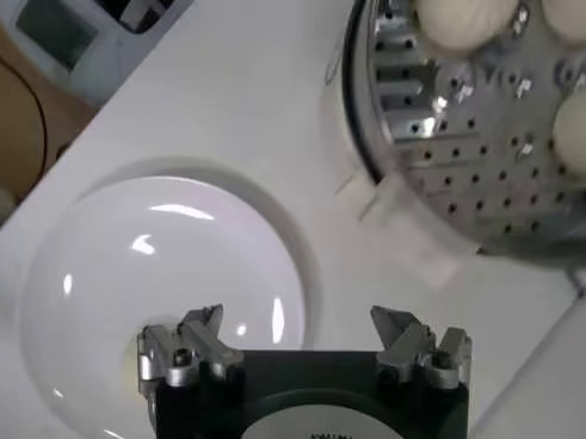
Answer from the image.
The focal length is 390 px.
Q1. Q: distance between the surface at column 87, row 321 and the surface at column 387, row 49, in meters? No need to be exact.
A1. 0.42m.

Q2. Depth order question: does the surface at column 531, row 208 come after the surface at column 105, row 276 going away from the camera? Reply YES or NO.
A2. NO.

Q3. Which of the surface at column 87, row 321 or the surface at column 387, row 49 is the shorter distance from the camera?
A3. The surface at column 387, row 49.

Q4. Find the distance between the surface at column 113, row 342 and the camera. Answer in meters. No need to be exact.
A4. 0.45m.

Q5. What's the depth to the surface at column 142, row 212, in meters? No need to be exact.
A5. 0.43m.

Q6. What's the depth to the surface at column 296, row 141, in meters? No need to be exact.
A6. 0.46m.

